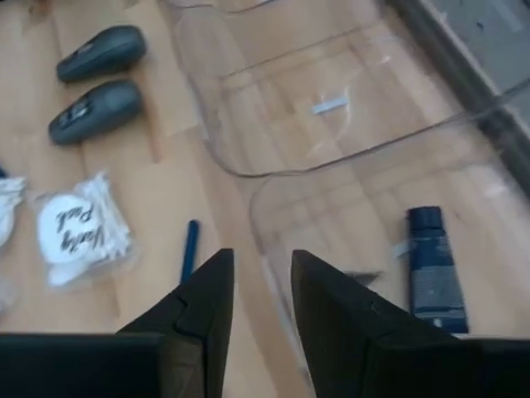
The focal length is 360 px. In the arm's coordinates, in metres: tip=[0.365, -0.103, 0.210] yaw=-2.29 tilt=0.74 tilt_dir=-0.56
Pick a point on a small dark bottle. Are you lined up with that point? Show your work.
Small dark bottle: at (435, 291)
Spot straight below the gripper: (283, 312)
Offset right in the image ≈ 0.123 m
Offset up in the image ≈ 0.015 m
Image right, in the arm's axes = (cos(yaw), sin(yaw)) = (cos(-2.29), sin(-2.29)) = (-0.659, -0.752)
Image up, in the arm's axes = (-sin(yaw), cos(yaw)) = (0.752, -0.659)
Move = offset right · image right + offset up · image up = 0.123 · (-0.659, -0.752) + 0.015 · (0.752, -0.659) = (-0.070, -0.102) m
New position = tip + move = (0.365, -0.103) + (-0.070, -0.102) = (0.295, -0.205) m
Length of the move = √((-0.070)² + (-0.102)²) = 0.124 m
Lined up (within 0.02 m)? 0.124 ≥ 0.02, so no
